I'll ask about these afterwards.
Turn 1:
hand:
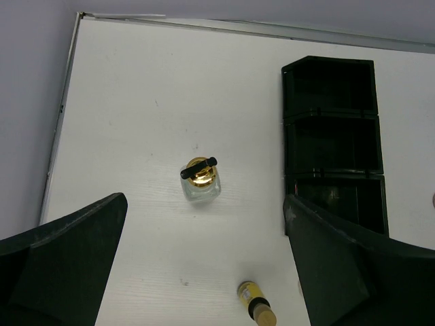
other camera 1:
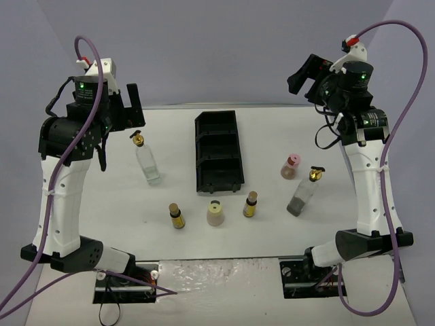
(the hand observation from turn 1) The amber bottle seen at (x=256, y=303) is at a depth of 16 in.
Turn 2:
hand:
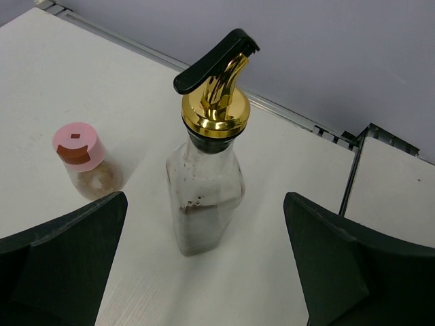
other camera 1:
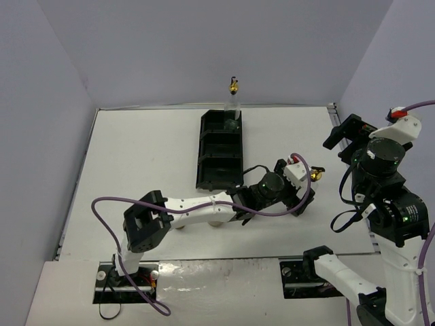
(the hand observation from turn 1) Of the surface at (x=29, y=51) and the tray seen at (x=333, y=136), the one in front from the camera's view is the surface at (x=29, y=51).
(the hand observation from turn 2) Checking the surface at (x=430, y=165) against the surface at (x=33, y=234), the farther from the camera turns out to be the surface at (x=430, y=165).
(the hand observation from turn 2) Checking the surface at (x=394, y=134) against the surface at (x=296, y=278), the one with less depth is the surface at (x=296, y=278).
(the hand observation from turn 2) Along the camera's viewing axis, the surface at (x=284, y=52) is 18 in out.
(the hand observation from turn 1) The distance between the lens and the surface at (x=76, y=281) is 4 in.
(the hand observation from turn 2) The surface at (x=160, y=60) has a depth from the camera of 21 in.
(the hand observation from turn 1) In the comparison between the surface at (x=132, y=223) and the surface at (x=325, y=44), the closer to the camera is the surface at (x=132, y=223).
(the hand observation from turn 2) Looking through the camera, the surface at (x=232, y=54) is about 4 in away.
